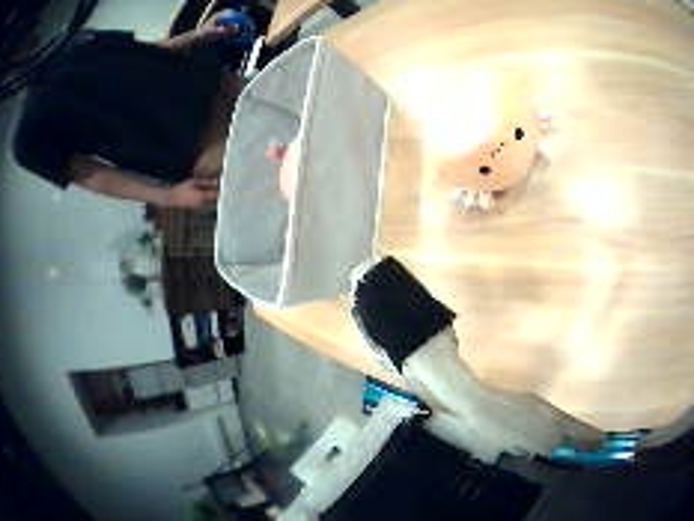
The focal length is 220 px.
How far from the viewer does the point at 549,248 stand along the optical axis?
0.628ft

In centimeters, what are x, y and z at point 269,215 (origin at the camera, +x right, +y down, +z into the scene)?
(-15.2, -8.5, 42.4)

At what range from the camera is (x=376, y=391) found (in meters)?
0.441

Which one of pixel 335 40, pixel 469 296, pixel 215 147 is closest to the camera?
pixel 469 296

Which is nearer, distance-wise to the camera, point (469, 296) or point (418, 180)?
point (469, 296)

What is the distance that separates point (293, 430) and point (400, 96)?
265.0 cm

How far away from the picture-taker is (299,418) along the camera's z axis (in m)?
1.858

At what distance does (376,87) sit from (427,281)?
0.292 metres

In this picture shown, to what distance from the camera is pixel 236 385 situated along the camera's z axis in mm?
2805

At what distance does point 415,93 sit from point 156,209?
219.0 cm

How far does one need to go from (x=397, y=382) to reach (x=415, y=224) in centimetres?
23.9

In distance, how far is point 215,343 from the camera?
2.274m

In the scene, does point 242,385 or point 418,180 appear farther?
point 242,385

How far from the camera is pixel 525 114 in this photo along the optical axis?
0.410 ft

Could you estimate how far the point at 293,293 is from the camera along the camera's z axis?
0.767 feet

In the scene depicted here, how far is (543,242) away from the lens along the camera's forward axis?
19.5 centimetres

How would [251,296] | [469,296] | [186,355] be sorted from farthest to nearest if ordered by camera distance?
[186,355] → [251,296] → [469,296]

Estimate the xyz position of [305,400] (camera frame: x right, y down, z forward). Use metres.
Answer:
(-0.359, 1.207, 1.775)

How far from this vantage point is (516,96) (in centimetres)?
12.0

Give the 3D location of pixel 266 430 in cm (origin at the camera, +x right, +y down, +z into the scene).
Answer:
(-99.4, 212.9, 235.9)

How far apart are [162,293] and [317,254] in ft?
8.181

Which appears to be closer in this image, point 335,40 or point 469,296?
point 469,296

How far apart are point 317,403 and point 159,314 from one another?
69.90 inches
